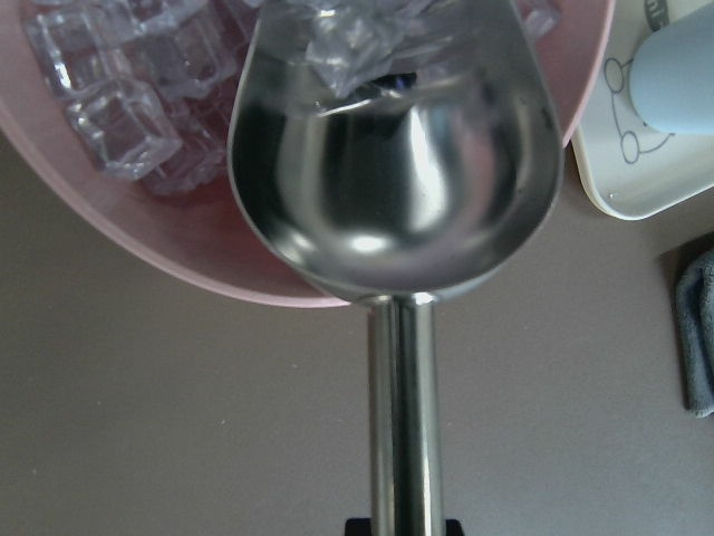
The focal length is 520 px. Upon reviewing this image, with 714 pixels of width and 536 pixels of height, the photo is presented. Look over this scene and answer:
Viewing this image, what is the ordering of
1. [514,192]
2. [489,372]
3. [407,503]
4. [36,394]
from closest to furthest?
[407,503], [514,192], [36,394], [489,372]

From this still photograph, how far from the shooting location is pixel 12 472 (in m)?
0.229

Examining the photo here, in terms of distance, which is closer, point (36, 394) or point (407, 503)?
point (407, 503)

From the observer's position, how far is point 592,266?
0.988 feet

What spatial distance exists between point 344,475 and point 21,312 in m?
0.173

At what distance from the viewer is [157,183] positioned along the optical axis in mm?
187

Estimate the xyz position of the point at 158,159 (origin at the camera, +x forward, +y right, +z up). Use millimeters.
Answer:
(185, -72, 39)

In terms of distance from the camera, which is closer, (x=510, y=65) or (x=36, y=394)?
(x=510, y=65)

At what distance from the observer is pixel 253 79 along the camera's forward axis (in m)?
0.155

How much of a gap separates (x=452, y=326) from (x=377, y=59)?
166mm

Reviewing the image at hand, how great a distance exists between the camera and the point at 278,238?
13.2 centimetres

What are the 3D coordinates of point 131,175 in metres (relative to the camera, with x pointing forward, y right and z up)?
(0.181, -0.080, 0.032)

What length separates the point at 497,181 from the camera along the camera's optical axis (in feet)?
0.440

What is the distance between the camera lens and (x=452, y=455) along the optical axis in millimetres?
292

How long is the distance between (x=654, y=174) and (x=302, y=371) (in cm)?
23.2

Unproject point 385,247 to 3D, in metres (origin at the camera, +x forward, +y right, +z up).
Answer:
(0.126, 0.007, 0.005)

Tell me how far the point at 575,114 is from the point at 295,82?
9.9cm

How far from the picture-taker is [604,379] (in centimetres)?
31.5

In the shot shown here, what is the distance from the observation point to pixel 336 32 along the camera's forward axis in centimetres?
15.5

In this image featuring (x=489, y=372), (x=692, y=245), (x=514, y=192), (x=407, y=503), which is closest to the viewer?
(x=407, y=503)

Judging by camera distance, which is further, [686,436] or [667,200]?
[686,436]

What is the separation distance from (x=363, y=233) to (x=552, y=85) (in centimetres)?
11.1
